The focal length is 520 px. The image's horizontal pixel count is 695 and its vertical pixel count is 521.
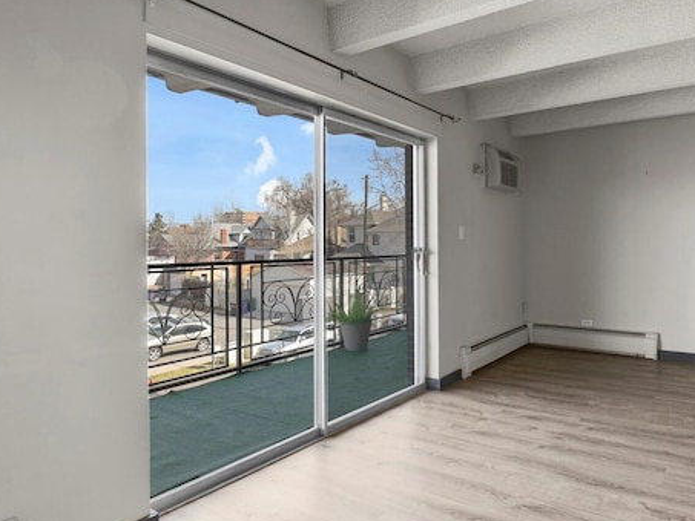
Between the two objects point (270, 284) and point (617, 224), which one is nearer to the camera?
point (270, 284)

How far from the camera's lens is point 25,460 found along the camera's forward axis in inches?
74.7

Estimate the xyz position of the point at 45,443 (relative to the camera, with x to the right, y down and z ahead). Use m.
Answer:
(-1.06, 0.65, 1.95)

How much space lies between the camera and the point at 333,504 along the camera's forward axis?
2.45 metres

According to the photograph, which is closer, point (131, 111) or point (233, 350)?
point (131, 111)

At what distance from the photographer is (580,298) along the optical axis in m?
5.55

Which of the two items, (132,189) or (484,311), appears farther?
(484,311)

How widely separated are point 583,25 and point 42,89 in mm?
2865

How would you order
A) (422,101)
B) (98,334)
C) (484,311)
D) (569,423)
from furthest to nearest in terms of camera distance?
(484,311) → (422,101) → (569,423) → (98,334)

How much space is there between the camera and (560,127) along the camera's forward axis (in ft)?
16.6

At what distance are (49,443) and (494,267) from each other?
4171mm

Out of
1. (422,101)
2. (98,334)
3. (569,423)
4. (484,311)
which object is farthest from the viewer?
(484,311)

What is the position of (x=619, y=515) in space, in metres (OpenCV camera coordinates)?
(1.19, 1.12, 2.25)

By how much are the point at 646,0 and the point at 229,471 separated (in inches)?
134

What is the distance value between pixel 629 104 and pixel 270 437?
4156 millimetres

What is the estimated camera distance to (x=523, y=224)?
5889 millimetres

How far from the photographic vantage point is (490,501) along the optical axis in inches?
95.3

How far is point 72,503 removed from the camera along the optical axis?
203cm

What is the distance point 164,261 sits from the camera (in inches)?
130

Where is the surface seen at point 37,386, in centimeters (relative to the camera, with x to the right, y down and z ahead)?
(-108, 44, 193)

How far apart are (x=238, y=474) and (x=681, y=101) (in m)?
4.54

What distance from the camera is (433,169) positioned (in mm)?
4236

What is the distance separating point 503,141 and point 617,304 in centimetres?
208
